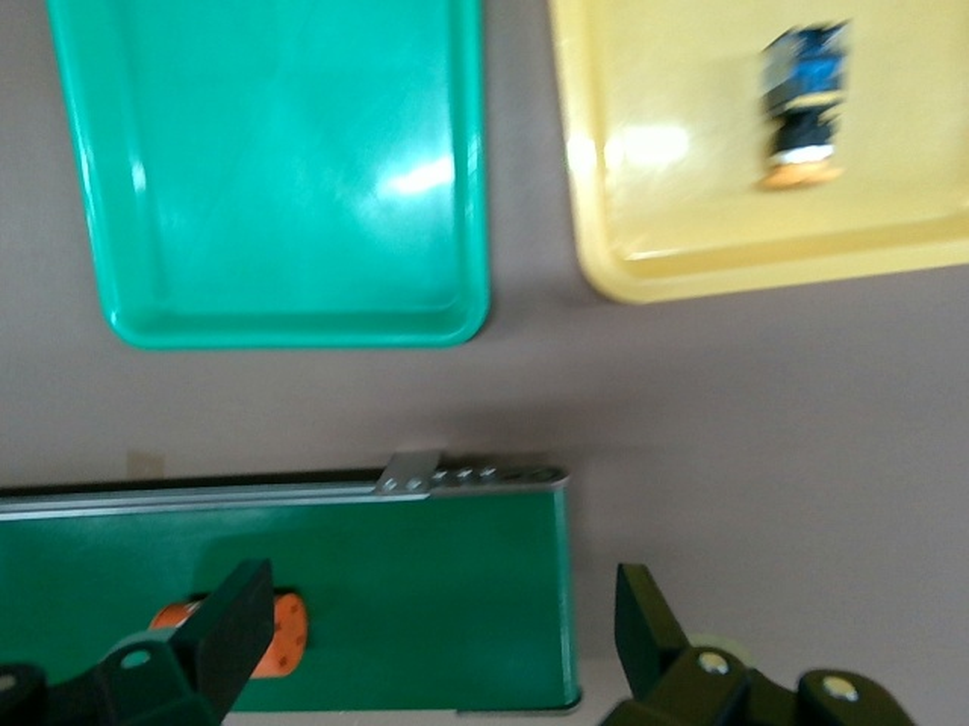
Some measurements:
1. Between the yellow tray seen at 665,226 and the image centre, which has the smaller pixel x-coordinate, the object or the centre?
The centre.
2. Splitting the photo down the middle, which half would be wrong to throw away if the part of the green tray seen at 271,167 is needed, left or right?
Left.
